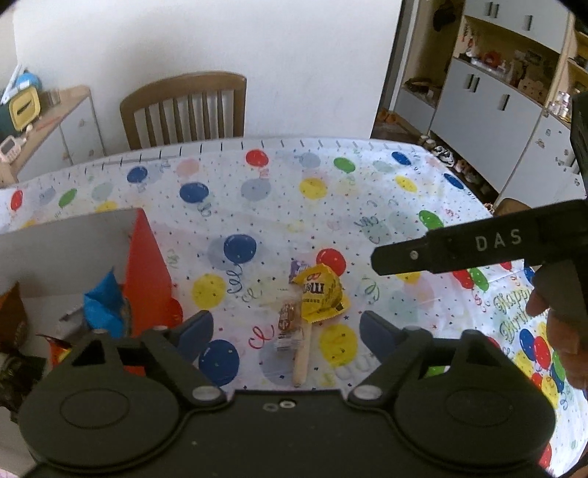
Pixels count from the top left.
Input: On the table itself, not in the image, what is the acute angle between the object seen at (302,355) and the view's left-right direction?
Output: 84 degrees
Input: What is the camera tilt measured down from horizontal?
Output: 47 degrees
